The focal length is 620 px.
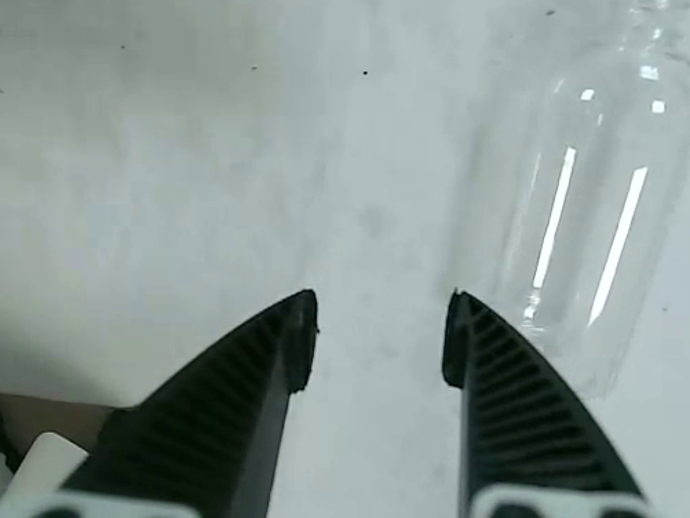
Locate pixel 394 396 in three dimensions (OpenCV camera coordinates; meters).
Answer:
(0.018, 0.049, 0.223)

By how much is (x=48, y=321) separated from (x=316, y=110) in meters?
0.11

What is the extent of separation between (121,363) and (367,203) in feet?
0.33

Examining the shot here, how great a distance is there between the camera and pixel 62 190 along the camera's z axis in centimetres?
19.0

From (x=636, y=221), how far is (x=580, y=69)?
0.05 metres

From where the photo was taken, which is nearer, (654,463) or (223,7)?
(223,7)

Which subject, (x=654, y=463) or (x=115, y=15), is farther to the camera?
(x=654, y=463)

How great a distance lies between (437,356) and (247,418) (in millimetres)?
127

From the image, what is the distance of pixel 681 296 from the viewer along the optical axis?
0.21 metres

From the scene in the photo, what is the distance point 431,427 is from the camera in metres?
0.23

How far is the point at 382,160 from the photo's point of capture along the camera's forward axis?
19.1cm

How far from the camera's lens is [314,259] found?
20.2 centimetres

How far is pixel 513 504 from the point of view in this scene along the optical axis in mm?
78

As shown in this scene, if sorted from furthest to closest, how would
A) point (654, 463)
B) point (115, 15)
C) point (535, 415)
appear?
point (654, 463)
point (115, 15)
point (535, 415)

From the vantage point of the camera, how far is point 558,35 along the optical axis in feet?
0.58

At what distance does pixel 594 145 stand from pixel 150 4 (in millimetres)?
136

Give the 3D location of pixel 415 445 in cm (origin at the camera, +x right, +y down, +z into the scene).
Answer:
(2.6, 7.0, 23.2)

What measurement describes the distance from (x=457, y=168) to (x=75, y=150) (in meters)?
0.12

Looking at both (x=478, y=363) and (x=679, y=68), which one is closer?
(x=478, y=363)

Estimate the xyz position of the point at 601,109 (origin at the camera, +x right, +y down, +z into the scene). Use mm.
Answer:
(78, -45, 185)

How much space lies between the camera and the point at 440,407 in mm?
226

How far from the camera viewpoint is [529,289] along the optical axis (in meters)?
0.21

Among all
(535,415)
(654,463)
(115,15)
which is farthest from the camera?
(654,463)
